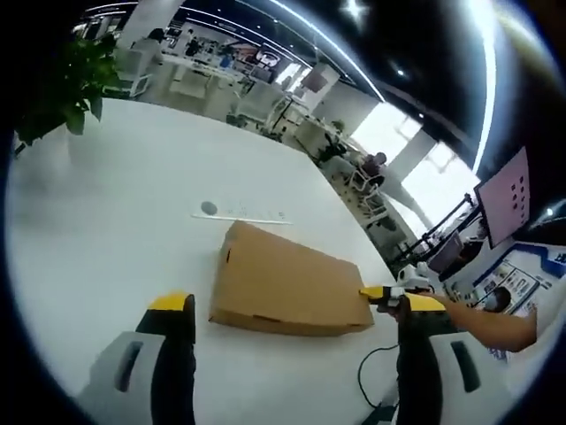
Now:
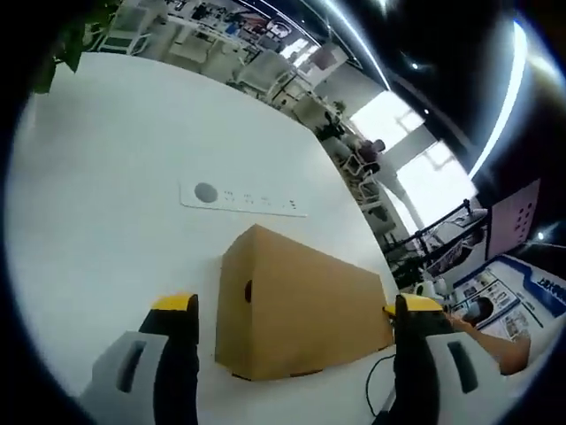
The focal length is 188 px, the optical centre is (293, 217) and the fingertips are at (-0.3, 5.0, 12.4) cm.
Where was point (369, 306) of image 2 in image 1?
[344, 289]
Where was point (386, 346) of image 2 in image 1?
[363, 325]
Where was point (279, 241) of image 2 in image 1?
[257, 230]
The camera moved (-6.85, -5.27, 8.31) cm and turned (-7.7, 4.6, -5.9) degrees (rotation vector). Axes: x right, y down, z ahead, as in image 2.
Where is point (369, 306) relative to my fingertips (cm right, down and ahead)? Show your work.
In image 1: (344, 289)
Lens distortion: too large to triangulate
Depth by eye ≈ 26.4 cm
Right of the camera ≈ 12.4 cm
Down from the camera ≈ 14.7 cm
Offset = (right, down, depth) − fingertips = (12.4, 14.7, 26.4) − (-0.3, 5.0, 12.4) = (12.7, 9.7, 14.0) cm
Between the fingers? no
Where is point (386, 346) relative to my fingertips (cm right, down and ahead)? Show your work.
In image 1: (363, 325)
Lens distortion: too large to triangulate
Depth by eye ≈ 23.6 cm
Right of the camera ≈ 15.9 cm
Down from the camera ≈ 22.2 cm
Offset = (right, down, depth) − fingertips = (15.9, 22.2, 23.6) − (-0.3, 5.0, 12.4) = (16.2, 17.2, 11.2) cm
Between the fingers? no
